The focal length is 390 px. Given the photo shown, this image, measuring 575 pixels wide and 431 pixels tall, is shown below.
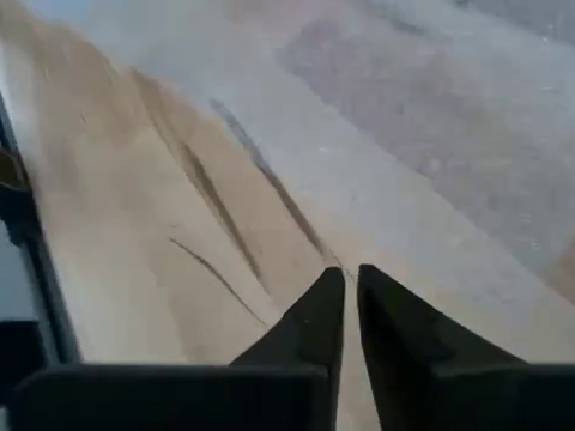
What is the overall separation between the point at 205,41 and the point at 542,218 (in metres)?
0.249

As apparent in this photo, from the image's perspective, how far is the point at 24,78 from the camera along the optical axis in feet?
1.203

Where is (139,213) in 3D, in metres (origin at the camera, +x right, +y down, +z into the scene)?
(-0.088, -0.001, 0.239)

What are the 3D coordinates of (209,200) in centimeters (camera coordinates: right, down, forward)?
(-4.3, -0.8, 22.2)

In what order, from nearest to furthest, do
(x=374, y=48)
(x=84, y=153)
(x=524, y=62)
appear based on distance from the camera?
(x=524, y=62), (x=374, y=48), (x=84, y=153)

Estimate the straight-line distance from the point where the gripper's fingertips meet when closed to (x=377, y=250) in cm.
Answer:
6.7

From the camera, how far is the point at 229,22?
0.287 m

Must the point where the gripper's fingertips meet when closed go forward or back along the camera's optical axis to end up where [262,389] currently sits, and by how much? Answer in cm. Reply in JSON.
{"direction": "back", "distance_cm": 7.4}

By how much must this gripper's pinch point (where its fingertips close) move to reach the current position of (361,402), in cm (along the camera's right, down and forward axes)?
(1.0, 5.4, 4.0)

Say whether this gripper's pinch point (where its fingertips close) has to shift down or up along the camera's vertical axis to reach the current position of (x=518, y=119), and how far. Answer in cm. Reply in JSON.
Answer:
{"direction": "up", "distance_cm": 6.4}

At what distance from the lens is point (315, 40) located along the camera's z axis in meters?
0.245

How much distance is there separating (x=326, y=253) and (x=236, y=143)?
0.093 metres

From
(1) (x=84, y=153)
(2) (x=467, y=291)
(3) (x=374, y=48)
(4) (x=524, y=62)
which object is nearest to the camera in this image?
(2) (x=467, y=291)

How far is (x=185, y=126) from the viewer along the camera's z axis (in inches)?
10.11

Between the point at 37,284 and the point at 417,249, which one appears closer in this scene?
the point at 417,249

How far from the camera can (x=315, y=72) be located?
0.233 m

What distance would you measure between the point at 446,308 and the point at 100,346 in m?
0.173

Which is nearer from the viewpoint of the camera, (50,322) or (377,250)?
(377,250)

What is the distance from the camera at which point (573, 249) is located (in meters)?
0.140

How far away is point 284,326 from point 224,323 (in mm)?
126

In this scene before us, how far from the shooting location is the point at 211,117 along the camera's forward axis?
251 mm

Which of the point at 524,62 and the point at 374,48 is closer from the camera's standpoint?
the point at 524,62

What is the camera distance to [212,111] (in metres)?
0.253

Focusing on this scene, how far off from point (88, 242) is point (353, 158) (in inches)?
6.64

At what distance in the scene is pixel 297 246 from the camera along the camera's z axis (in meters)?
0.188

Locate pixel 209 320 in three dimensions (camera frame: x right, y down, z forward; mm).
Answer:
(-37, 50, 190)

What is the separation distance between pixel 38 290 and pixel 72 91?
17.0 centimetres
